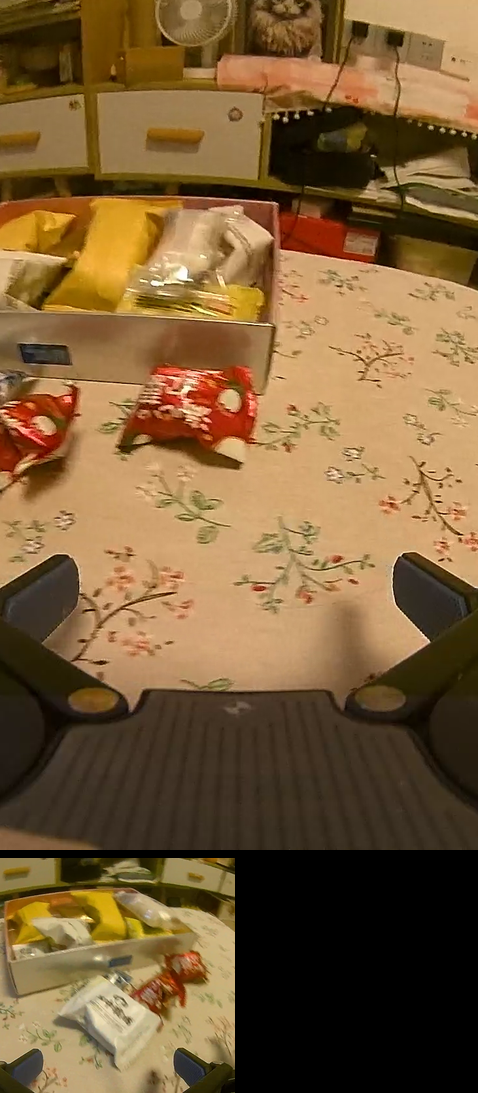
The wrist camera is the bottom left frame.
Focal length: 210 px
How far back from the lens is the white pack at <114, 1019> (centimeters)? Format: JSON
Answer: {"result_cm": 18.2}
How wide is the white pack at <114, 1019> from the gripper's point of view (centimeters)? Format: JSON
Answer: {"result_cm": 5.1}
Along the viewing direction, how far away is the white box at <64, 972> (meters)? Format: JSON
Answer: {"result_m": 0.223}
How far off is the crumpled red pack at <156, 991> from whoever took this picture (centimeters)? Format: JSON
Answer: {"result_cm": 20.0}
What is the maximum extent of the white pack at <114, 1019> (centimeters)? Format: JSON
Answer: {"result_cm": 8.1}
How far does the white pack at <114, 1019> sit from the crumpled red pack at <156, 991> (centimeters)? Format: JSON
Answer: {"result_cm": 5.1}
